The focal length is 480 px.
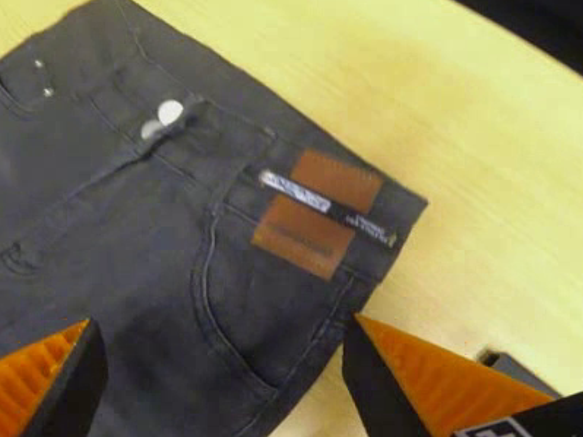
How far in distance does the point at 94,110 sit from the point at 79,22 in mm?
113

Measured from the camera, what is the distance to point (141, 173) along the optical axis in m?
0.250

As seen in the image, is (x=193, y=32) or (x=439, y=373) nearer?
(x=439, y=373)

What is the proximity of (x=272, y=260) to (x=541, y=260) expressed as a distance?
150 millimetres

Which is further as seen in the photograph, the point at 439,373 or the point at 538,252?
the point at 538,252

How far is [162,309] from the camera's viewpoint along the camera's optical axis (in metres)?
0.224

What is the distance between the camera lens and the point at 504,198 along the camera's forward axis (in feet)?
0.825

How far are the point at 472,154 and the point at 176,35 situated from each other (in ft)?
0.721

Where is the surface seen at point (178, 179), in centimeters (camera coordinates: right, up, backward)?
(-6.0, 2.3, -24.5)

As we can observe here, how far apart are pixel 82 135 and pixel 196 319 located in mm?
147

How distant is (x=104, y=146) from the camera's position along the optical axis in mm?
259

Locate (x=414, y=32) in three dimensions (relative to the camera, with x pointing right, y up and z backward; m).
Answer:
(0.090, 0.140, -0.295)

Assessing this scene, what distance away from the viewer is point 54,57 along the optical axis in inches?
11.68

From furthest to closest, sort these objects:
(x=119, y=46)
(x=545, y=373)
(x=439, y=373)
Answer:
1. (x=119, y=46)
2. (x=545, y=373)
3. (x=439, y=373)

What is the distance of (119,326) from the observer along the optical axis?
0.730ft

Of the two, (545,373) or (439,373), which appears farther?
(545,373)

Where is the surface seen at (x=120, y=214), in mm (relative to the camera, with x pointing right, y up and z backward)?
(-92, 1, -243)

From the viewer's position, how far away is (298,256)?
0.724 feet

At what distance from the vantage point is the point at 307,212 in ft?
0.739

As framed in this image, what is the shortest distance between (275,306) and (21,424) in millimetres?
142

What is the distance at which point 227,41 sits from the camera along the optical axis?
304mm

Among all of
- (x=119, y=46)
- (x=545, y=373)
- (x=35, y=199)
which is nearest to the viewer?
(x=545, y=373)

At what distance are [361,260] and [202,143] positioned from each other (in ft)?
0.364
